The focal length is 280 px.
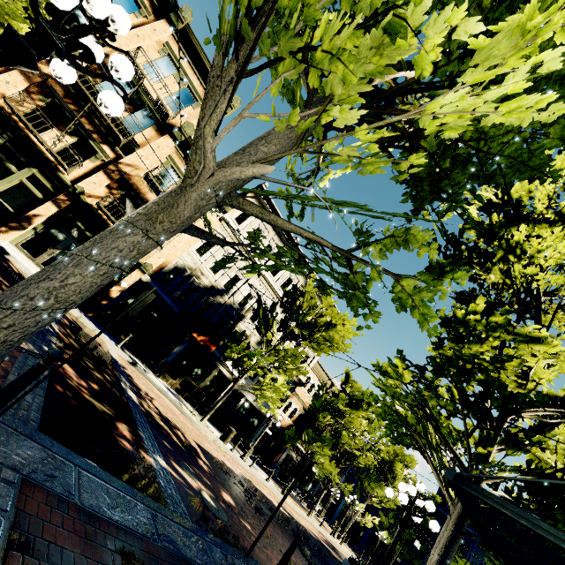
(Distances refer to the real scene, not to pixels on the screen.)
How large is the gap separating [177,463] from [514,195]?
1486 centimetres

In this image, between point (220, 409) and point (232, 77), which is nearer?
point (232, 77)

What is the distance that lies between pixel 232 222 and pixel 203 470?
50.7 feet

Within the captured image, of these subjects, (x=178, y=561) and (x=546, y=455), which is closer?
(x=178, y=561)

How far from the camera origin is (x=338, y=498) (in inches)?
1660

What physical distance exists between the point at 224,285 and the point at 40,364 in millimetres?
17831

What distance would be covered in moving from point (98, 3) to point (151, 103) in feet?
55.4

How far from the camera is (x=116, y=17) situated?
2.92 metres

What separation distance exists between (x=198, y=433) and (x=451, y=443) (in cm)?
1102

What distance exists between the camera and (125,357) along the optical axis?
47.5 ft

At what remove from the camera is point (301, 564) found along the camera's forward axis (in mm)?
8742

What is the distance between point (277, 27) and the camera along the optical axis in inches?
122

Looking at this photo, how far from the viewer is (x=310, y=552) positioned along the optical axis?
1150 cm

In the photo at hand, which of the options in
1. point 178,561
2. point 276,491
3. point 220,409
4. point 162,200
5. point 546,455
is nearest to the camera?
point 162,200

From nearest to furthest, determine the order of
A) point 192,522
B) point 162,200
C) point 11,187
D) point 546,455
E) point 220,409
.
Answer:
point 162,200 → point 192,522 → point 546,455 → point 11,187 → point 220,409

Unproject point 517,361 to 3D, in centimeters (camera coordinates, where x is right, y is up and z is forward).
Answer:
(549, -185, 660)

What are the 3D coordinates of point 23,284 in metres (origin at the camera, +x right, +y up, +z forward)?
(-1.62, -0.01, 1.77)

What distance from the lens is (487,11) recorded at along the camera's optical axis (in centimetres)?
223

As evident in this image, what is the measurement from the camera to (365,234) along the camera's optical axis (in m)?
2.63

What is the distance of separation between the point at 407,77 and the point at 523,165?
106 inches

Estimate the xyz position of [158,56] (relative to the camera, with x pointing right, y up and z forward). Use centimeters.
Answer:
(-724, 1323, 1650)

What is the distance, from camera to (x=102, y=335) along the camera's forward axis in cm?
1382

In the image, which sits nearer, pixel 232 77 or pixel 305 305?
pixel 232 77
